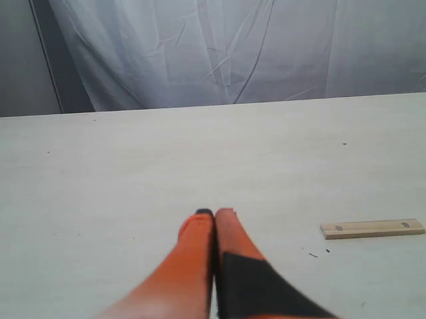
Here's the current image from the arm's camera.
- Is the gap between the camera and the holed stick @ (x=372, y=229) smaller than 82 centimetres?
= Yes.
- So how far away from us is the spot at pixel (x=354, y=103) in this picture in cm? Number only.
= 67.7
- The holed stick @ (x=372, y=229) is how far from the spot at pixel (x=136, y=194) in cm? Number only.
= 29.0
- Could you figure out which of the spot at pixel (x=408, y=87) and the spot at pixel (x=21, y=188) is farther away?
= spot at pixel (x=408, y=87)
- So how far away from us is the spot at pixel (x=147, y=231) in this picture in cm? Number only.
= 38.0
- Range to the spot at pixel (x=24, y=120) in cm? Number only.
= 65.8
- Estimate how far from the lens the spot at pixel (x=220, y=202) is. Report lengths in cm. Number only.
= 42.0
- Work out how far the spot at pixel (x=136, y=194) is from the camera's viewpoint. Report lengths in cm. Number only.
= 43.9
